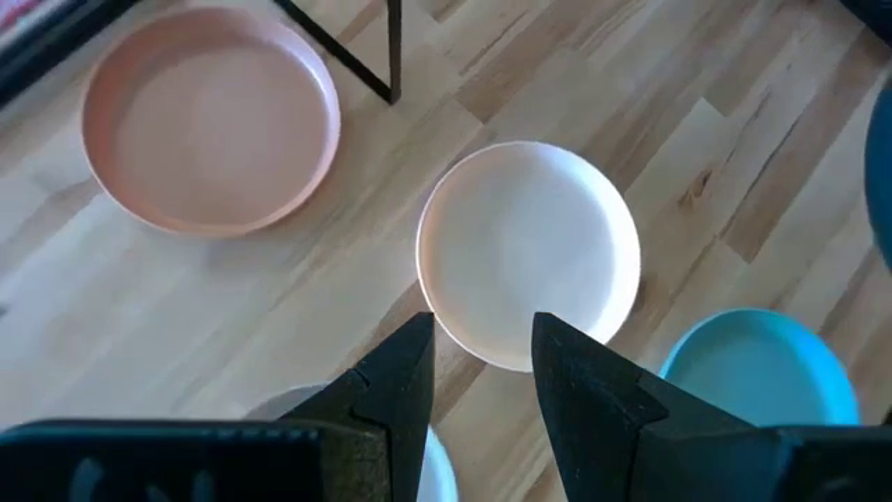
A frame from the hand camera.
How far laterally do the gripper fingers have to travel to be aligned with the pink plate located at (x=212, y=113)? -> Roughly 201 millimeters left.
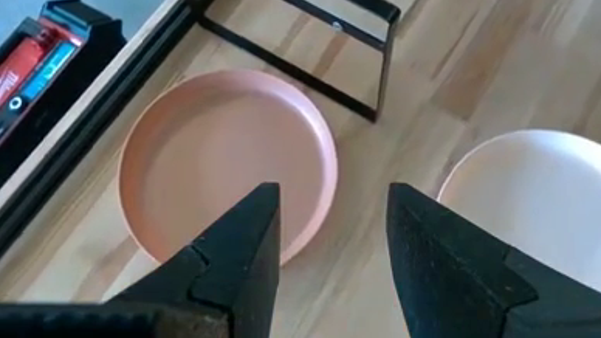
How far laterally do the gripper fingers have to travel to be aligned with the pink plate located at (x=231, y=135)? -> Roughly 68 millimeters left.
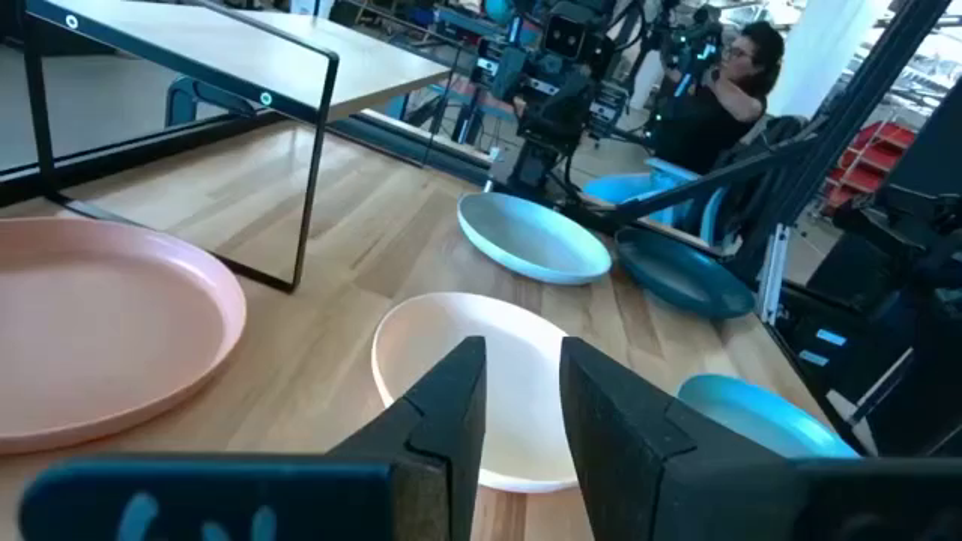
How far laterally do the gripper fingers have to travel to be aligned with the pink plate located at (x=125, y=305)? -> Roughly 240 millimeters left.
